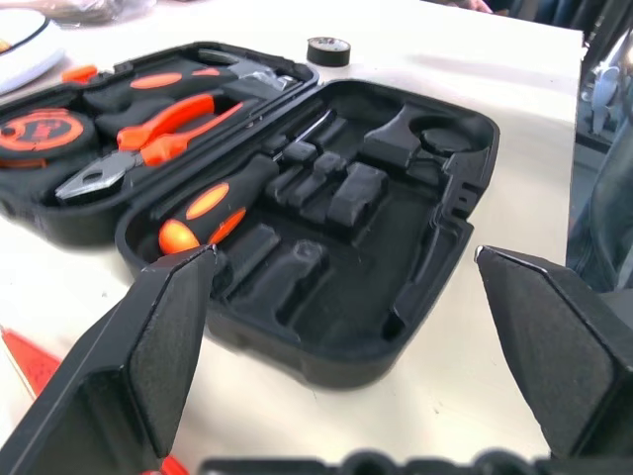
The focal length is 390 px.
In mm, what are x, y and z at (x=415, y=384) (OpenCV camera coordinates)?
(40, 59, 157)

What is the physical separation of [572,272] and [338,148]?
0.206 metres

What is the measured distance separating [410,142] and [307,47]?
0.232 meters

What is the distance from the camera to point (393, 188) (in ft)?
0.821

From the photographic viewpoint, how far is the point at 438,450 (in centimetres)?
13.8

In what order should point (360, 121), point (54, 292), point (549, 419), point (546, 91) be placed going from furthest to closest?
point (546, 91), point (360, 121), point (54, 292), point (549, 419)

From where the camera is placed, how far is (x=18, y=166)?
21.6cm

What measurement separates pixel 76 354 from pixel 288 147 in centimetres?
20.3

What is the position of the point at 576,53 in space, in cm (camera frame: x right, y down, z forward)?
(34.1, -24.3, 50.4)

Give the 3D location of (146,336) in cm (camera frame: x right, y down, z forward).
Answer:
(-2.8, 1.6, 6.4)

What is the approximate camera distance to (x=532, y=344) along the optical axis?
0.258 ft

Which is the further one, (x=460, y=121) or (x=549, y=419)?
(x=460, y=121)

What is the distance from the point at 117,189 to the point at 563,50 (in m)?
0.572

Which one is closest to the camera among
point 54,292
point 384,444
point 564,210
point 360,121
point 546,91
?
point 384,444

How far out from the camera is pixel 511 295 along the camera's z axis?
0.289 ft

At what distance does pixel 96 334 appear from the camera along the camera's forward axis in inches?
2.50

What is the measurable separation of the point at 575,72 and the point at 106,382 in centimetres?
56.1

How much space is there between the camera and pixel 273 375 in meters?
0.161

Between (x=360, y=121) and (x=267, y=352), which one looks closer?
(x=267, y=352)

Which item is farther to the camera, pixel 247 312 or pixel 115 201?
pixel 115 201

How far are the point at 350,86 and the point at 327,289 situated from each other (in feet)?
0.660

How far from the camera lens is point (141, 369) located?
6.2 centimetres

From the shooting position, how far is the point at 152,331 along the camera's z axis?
0.217ft
